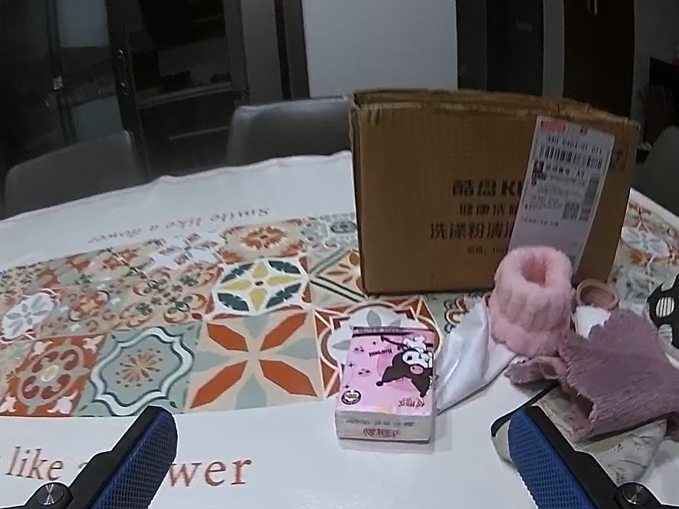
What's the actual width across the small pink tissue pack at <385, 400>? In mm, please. 51 millimeters
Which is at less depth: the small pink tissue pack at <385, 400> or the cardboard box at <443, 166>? the small pink tissue pack
